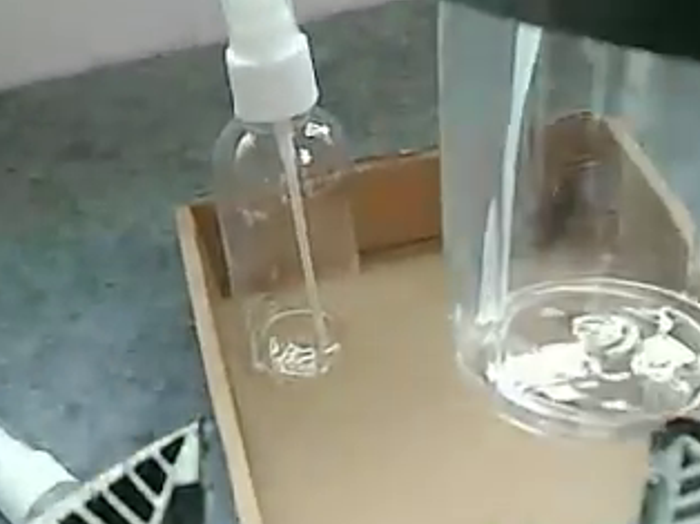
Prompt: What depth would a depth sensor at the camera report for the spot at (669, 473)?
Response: 114 mm.

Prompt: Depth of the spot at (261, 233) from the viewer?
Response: 293 mm.

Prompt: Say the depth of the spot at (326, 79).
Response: 467 mm.

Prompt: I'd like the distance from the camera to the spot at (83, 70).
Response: 482 mm.

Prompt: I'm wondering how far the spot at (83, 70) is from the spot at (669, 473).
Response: 419 mm.

